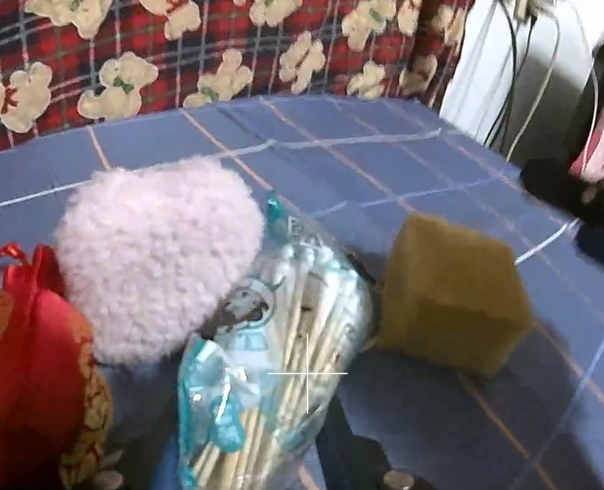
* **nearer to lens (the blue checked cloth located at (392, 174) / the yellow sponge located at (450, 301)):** yellow sponge
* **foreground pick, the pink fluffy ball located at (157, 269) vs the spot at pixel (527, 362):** pink fluffy ball located at (157, 269)
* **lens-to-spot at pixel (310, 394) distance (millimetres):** 105
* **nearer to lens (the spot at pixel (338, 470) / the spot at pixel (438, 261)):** spot at pixel (338, 470)
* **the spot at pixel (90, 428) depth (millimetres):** 77
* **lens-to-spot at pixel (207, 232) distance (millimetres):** 111
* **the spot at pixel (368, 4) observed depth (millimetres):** 408
